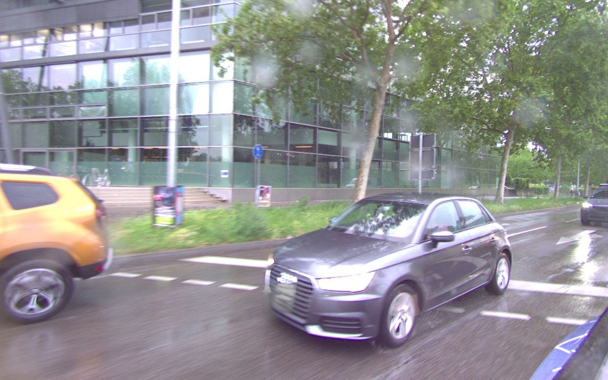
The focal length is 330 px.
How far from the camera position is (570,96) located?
2298 cm

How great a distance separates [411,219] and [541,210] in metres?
22.1

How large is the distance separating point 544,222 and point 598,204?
1937 millimetres

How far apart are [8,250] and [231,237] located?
460cm

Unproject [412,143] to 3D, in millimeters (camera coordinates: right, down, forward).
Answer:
(5731, -2346, 17193)

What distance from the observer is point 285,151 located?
22318 mm

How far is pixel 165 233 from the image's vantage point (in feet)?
24.3

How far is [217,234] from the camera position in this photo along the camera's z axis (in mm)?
7596

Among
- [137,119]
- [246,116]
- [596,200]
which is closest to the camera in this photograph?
[596,200]

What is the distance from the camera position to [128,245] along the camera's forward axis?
21.6ft

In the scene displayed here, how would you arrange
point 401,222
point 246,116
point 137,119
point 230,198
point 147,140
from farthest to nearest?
point 147,140 → point 246,116 → point 137,119 → point 230,198 → point 401,222

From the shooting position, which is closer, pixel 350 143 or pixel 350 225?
pixel 350 225

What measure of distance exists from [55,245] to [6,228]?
1.49ft

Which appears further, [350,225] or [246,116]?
[246,116]

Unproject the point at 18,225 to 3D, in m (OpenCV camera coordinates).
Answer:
(-3.04, 0.36, 3.49)

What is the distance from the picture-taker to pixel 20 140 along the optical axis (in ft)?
78.8

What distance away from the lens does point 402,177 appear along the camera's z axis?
30.7 metres

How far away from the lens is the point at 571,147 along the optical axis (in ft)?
104

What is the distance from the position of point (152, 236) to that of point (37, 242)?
365 centimetres

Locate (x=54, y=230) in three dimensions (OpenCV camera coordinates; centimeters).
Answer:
(-278, 43, 365)

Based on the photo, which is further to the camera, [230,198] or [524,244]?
[230,198]

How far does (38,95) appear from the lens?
101 ft

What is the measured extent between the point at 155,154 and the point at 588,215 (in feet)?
165
